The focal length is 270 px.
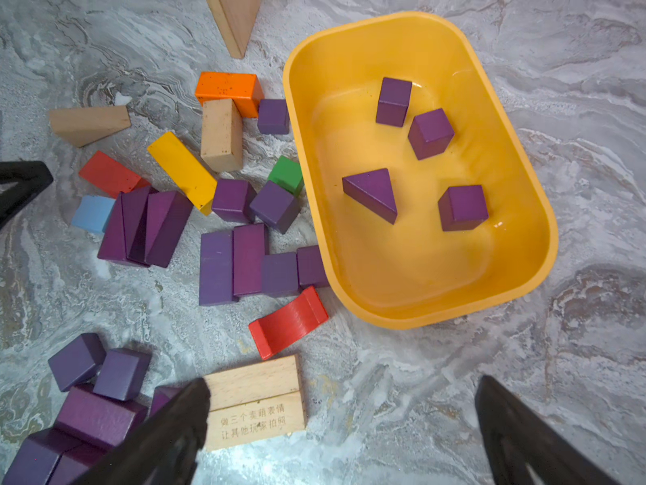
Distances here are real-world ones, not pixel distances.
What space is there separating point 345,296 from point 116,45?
40.7 centimetres

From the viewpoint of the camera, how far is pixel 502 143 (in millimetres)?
207

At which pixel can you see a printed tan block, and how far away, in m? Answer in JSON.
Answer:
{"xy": [256, 407], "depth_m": 0.214}

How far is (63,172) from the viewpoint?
0.990 feet

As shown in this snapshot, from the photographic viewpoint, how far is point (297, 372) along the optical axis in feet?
0.725

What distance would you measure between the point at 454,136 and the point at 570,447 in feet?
0.840

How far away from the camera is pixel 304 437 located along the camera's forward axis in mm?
218

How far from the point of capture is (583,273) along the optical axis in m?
0.230

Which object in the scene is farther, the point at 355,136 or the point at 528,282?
the point at 355,136

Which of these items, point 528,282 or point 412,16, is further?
point 412,16

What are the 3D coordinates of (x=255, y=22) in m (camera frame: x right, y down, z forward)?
(-0.082, -0.255, 0.339)

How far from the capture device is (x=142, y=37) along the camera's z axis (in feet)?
1.135

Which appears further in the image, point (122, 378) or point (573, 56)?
point (573, 56)

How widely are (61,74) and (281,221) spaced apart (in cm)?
33.6

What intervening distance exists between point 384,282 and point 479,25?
0.313 m

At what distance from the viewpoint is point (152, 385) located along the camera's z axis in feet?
0.783

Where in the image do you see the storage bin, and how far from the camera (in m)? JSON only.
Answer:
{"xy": [298, 125], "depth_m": 0.218}

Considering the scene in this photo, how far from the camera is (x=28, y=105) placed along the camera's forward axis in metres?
0.330

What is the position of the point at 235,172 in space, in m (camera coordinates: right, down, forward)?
(-0.089, -0.067, 0.286)
